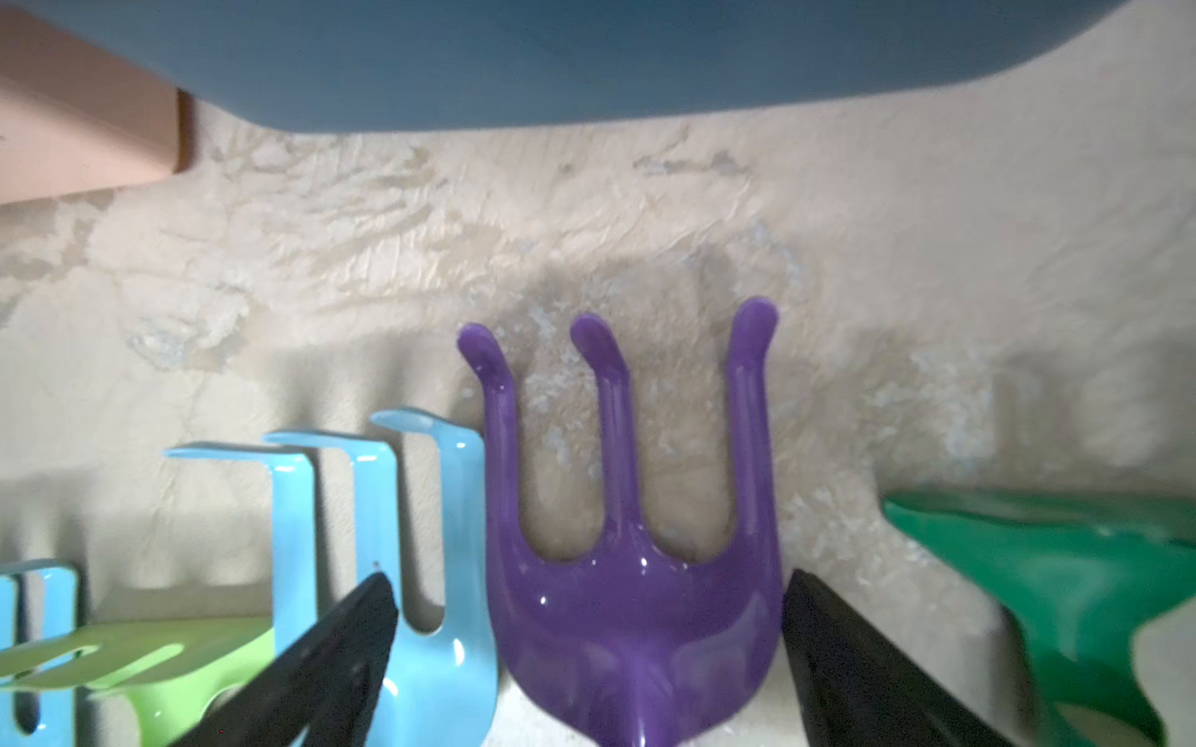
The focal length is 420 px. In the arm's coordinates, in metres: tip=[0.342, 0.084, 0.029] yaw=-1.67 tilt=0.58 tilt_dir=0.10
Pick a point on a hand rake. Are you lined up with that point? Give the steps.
Hand rake: pixel (631, 621)
Going straight down, the gripper lands at: (597, 598)
Offset right in the image ≈ 0.008 m
Offset up in the image ≈ -0.003 m
Image right, in the arm's axes = (cos(yaw), sin(yaw)) = (cos(-1.67), sin(-1.67)) = (-0.099, -0.995)
Image up, in the arm's axes = (-sin(yaw), cos(yaw)) = (0.995, -0.099)
Move = offset right · image right + offset up · image up = 0.008 · (-0.099, -0.995) + (-0.003) · (0.995, -0.099) = (-0.004, -0.008) m
Target = tip + move = (0.342, 0.084) + (-0.004, -0.008) = (0.338, 0.076) m
Distance to move = √((-0.004)² + (-0.008)²) = 0.009 m
Lined up (within 0.02 m)? 0.009 < 0.02, so yes
